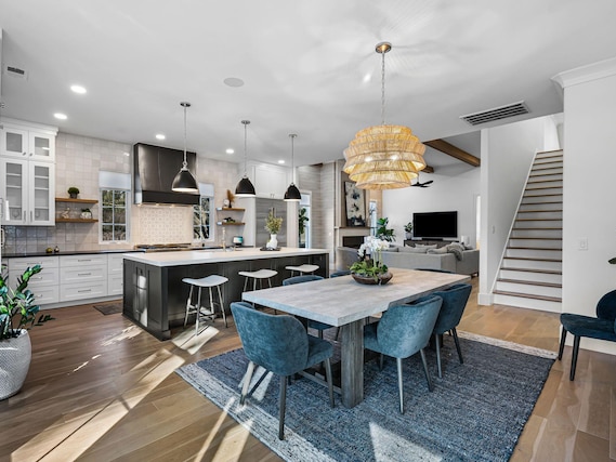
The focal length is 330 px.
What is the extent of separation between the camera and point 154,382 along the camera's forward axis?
260 cm

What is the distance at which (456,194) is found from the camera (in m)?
11.1

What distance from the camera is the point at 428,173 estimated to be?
37.7 ft

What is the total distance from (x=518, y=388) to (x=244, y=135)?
480cm

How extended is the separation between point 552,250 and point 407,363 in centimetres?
431

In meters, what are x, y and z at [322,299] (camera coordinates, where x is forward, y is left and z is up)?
(2.35, -0.10, -0.49)

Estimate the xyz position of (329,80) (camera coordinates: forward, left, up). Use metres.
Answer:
(3.39, -0.22, 1.56)

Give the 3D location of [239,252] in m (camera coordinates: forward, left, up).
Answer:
(4.69, 0.99, -0.31)

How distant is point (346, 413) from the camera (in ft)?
7.12

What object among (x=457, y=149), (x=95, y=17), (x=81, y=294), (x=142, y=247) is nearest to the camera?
(x=95, y=17)

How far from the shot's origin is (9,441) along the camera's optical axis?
1.87m

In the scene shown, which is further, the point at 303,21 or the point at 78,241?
the point at 78,241

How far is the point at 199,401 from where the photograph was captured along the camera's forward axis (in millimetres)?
2323

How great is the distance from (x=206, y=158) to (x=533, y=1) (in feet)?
19.8

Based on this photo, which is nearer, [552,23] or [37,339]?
[552,23]

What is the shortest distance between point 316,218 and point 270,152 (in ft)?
13.0

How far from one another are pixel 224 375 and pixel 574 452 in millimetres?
2343

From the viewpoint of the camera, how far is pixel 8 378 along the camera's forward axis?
2.28 meters

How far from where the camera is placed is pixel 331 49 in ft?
9.22

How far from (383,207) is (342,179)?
3268mm

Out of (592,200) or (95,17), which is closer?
(95,17)

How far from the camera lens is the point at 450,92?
146 inches

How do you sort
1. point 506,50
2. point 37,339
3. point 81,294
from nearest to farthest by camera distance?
1. point 506,50
2. point 37,339
3. point 81,294
